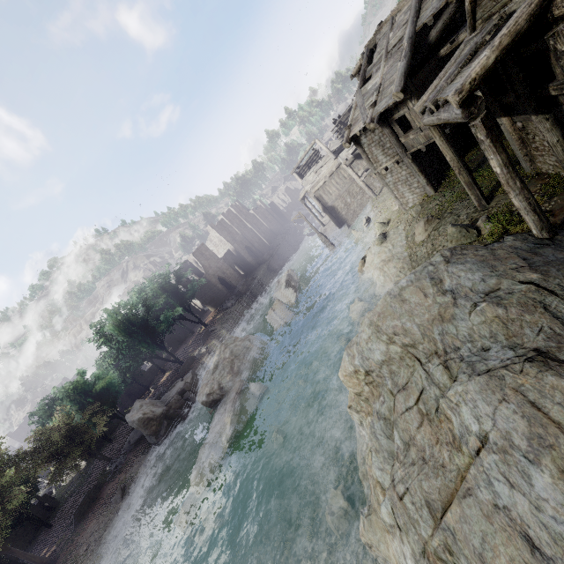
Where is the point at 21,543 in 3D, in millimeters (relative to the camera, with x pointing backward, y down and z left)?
(-28938, 26812, 26722)

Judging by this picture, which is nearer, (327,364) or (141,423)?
(327,364)

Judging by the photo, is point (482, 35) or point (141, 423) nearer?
point (482, 35)

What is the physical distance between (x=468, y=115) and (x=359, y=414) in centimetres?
947

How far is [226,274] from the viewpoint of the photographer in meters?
51.6

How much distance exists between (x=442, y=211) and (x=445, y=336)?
1018 centimetres

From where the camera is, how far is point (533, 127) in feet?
31.1

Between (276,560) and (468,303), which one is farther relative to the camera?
(276,560)

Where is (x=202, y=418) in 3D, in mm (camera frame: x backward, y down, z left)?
(-25109, 12123, 7101)

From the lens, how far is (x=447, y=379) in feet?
20.5

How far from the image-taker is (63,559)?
769 inches

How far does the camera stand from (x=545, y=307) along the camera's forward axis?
5715 millimetres

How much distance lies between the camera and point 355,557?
28.2ft

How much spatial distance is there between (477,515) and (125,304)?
36662 millimetres

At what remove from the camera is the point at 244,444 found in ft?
58.1

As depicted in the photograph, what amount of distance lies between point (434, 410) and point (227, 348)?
2165cm

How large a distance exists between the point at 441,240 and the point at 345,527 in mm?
11976

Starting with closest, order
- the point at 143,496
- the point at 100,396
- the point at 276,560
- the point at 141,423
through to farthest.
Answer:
the point at 276,560 < the point at 143,496 < the point at 141,423 < the point at 100,396

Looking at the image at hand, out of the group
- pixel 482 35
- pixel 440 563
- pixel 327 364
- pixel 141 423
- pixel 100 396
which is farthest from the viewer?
pixel 100 396

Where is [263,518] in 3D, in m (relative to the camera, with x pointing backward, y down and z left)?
(-12.45, 10.44, 0.84)

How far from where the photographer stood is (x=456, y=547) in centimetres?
432

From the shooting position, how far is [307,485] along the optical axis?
469 inches

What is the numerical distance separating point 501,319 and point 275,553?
11793 mm
